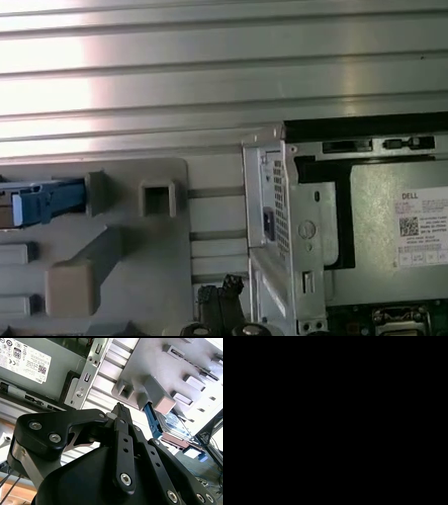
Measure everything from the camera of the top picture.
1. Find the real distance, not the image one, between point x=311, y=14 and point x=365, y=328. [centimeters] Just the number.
29.0
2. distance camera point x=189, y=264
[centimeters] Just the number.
37.1
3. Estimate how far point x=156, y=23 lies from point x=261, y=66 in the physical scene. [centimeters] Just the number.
10.7
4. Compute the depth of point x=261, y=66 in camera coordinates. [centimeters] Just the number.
37.8
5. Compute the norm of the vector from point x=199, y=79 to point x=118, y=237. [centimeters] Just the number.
16.3
